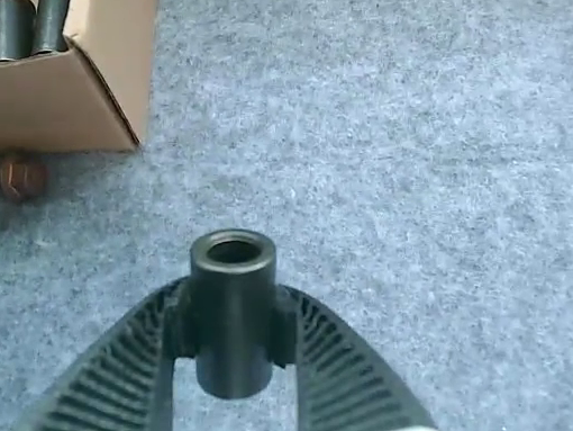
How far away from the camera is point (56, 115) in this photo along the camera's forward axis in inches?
7.03

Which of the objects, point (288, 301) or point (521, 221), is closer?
point (288, 301)

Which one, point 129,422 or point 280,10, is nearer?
point 129,422

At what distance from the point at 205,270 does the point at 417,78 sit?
143 millimetres

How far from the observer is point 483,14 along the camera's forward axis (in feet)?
0.720

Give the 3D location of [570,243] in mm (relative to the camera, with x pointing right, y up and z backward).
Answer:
(101, -10, -180)

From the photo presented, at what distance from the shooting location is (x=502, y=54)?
0.211 metres

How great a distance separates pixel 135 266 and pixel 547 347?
0.477 ft

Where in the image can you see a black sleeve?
(232,341)

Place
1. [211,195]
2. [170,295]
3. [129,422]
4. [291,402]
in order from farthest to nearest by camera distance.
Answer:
[211,195], [291,402], [170,295], [129,422]

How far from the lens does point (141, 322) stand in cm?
10.7

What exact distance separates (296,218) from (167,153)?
0.060 meters

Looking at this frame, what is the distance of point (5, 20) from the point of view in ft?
0.638

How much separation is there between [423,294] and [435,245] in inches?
0.73

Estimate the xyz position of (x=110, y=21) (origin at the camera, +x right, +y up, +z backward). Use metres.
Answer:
(-0.058, 0.064, -0.168)

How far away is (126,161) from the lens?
0.673 feet

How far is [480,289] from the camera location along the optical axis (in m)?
0.176

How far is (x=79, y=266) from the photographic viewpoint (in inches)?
7.53
